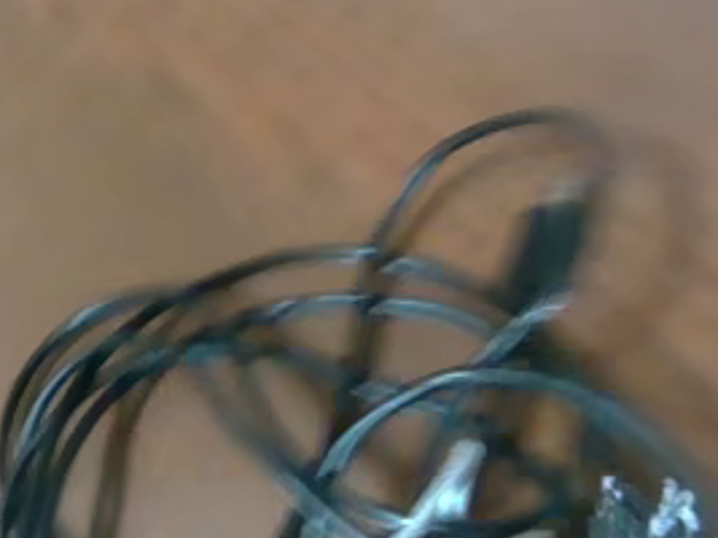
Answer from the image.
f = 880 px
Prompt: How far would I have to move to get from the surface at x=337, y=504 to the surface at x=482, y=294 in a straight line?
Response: 78 mm

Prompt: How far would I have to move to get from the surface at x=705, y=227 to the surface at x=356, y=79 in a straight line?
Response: 132 mm

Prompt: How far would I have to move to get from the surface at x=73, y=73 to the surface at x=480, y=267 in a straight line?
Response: 195 mm

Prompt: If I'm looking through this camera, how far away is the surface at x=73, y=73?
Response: 359 mm

